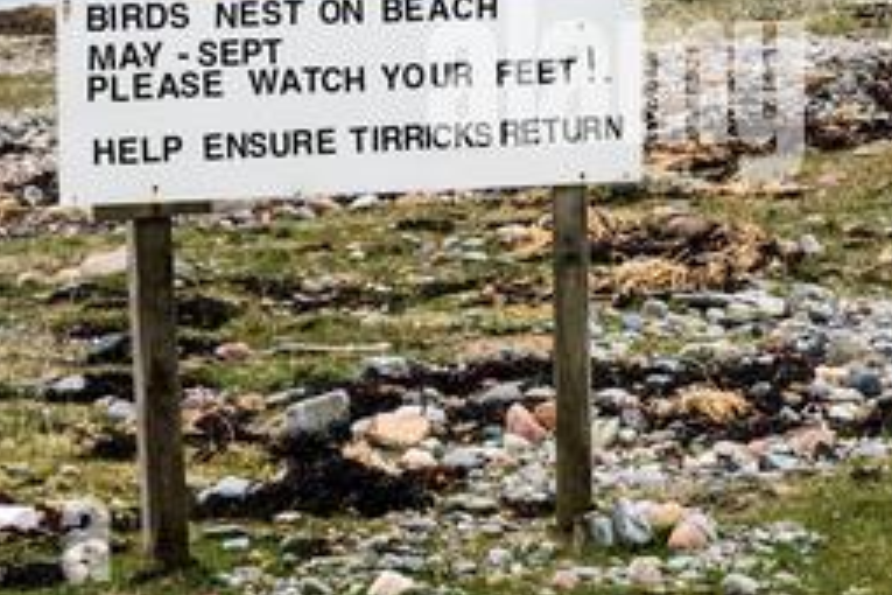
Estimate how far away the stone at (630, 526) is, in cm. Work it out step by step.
Opposite edges: (632, 500), (632, 548)
True span ≈ 27.2 cm
Apparent span = 548 - 500 = 48 px
Focal length ≈ 2080 px
Depth = focal length · true span / apparent span = 2080 · 27.2 / 48 = 1178.7 cm
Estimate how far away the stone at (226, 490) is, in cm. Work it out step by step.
Opposite edges: (200, 492), (255, 490)
True span ≈ 34.1 cm
Apparent span = √((255 - 200)² + (492 - 490)²) = 55 px
Depth = focal length · true span / apparent span = 2080 · 34.1 / 55 = 1289.6 cm
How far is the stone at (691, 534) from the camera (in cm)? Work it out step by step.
Opposite edges: (667, 538), (715, 538)
True span ≈ 27.3 cm
Apparent span = 715 - 667 = 48 px
Depth = focal length · true span / apparent span = 2080 · 27.3 / 48 = 1183.0 cm
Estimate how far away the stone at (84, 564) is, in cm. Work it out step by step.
Opposite edges: (59, 560), (110, 560)
True span ≈ 27.5 cm
Apparent span = 110 - 59 = 51 px
Depth = focal length · true span / apparent span = 2080 · 27.5 / 51 = 1121.6 cm
